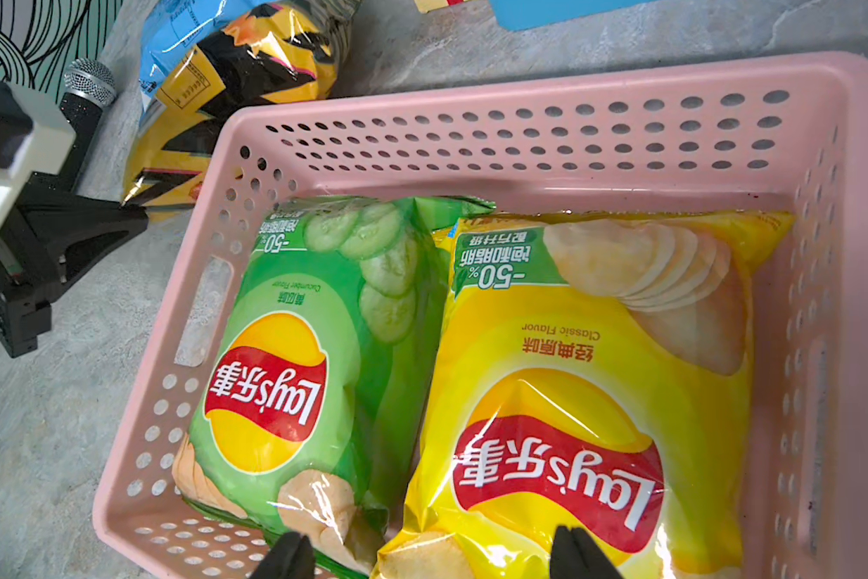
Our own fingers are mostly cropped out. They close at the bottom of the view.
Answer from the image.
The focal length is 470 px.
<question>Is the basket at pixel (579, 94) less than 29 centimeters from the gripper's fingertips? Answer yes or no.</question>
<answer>yes</answer>
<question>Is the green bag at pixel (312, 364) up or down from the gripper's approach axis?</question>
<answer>down</answer>
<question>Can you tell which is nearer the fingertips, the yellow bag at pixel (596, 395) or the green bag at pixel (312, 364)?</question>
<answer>the yellow bag</answer>
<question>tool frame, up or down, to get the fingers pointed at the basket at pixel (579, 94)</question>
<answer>up</answer>
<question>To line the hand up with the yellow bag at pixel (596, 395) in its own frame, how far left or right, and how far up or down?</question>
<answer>6.6 centimeters to the right; 2.8 centimeters down</answer>
